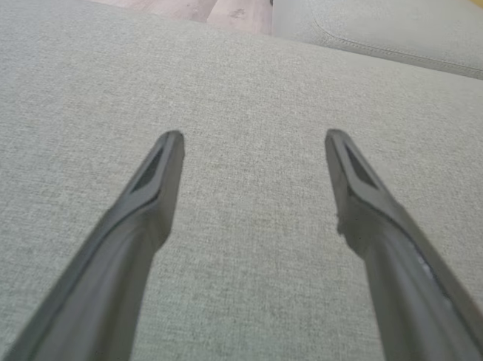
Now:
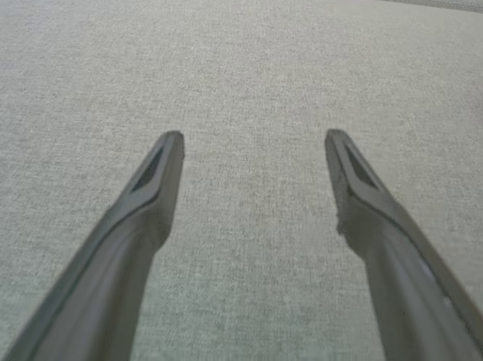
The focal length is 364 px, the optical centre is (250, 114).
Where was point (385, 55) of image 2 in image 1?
[369, 125]
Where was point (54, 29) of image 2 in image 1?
[32, 69]
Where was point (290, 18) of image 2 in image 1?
[277, 74]
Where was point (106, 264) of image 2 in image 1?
on the gripper
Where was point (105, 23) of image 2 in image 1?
[86, 67]
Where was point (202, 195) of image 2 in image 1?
[154, 282]
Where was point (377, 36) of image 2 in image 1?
[363, 102]
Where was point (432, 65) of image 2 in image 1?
[415, 140]
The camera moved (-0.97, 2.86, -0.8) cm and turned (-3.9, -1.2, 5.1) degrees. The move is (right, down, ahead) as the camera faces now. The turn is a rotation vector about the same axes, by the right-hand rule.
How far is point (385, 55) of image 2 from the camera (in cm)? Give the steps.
Match in image 1: (369, 125)
Lens distortion: small
With the camera's turn undone = (369, 125) rotated by (3.9, 1.2, -5.1) degrees = (377, 89)
Shift in y = 89 − 55 = 34 px
Pixels from centre = 89 − 114 = -25 px
Depth = (focal length × move down − pixels from centre × move ahead) ÷ shift = (364 × 2.86 − (-25) × (-0.8)) ÷ 34 = (1041.04 − 20) ÷ 34 = 1021.04 ÷ 34 = 30.0 cm
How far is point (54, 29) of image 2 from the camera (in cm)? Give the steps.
Match in image 1: (32, 69)
Lens distortion: small
With the camera's turn undone = (32, 69) rotated by (3.9, 1.2, -5.1) degrees = (36, 64)
Shift in y = 64 − 29 = 35 px
Pixels from centre = 64 − 114 = -50 px
Depth = (focal length × move down − pixels from centre × move ahead) ÷ shift = (364 × 2.86 − (-50) × (-0.8)) ÷ 35 = (1041.04 − 40) ÷ 35 = 1001.04 ÷ 35 = 28.6 cm
